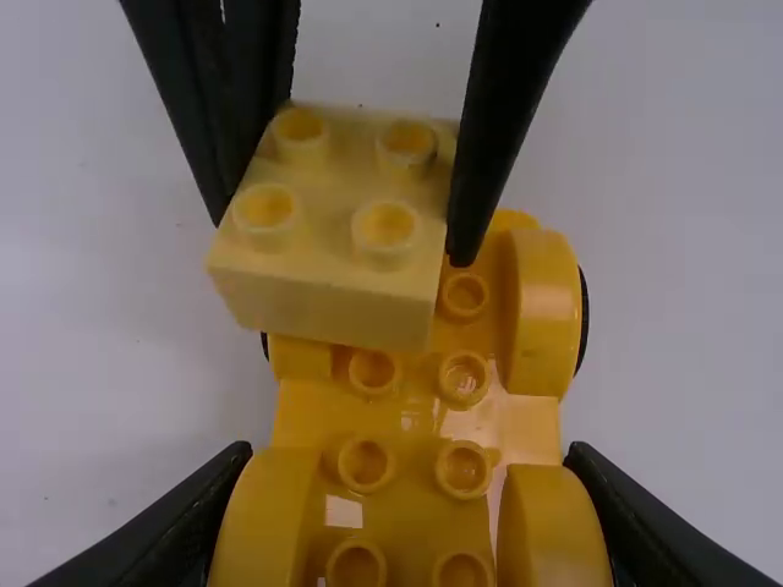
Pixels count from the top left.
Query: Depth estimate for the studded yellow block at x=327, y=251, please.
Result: ~2.7 inches
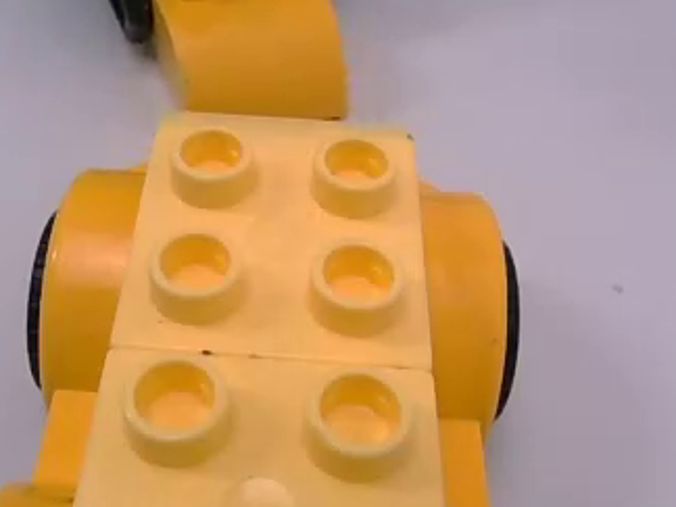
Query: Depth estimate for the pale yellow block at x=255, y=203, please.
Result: ~3.5 inches
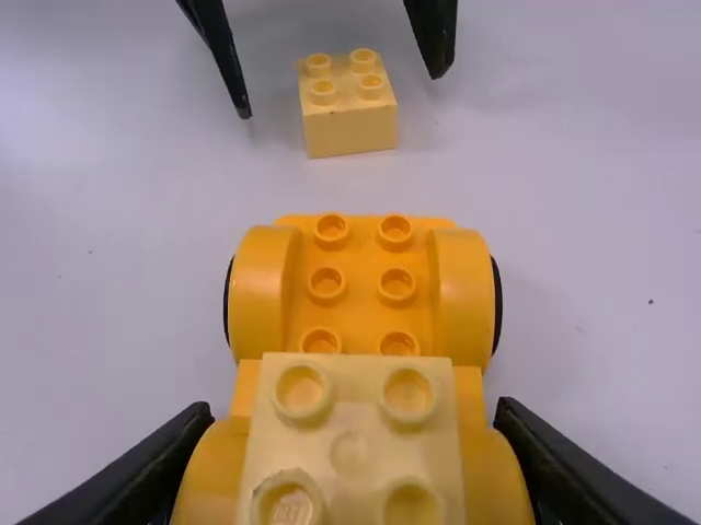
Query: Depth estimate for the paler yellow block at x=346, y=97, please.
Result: ~5.7 inches
